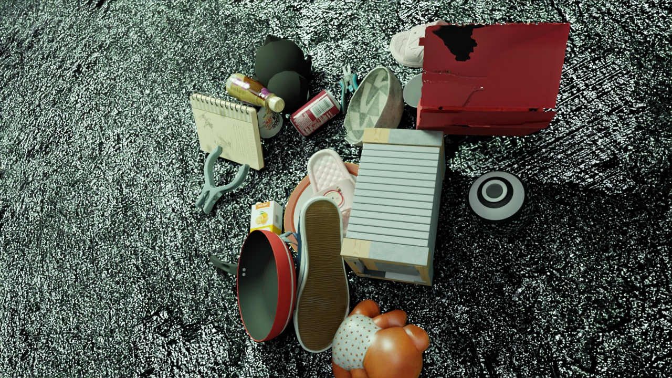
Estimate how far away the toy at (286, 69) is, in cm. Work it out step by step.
Opposite edges: (283, 38), (283, 113)
True span across the line of sight ≈ 18.3 cm
Span in pixels = 113 − 38 = 75 px
Focal length ≈ 480 px
Distance from the camera = focal length × true span / span in pixels = 480 × 18.3 / 75 = 117.1 cm
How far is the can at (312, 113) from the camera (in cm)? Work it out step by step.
Opposite edges: (295, 128), (335, 97)
True span across the line of sight ≈ 11.9 cm
Span in pixels = √((335 − 295)² + (128 − 97)²) = 51 px
Distance from the camera = focal length × true span / span in pixels = 480 × 11.9 / 51 = 112.0 cm
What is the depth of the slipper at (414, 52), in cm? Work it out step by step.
Opposite edges: (440, 20), (408, 67)
True span across the line of sight ≈ 12.8 cm
Span in pixels = √((440 − 408)² + (67 − 20)²) = 57 px
Distance from the camera = focal length × true span / span in pixels = 480 × 12.8 / 57 = 107.8 cm
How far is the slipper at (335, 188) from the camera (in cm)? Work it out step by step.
Opposite edges: (308, 160), (348, 220)
True span across the line of sight ≈ 15.0 cm
Span in pixels = √((348 − 308)² + (220 − 160)²) = 72 px
Distance from the camera = focal length × true span / span in pixels = 480 × 15.0 / 72 = 100.0 cm
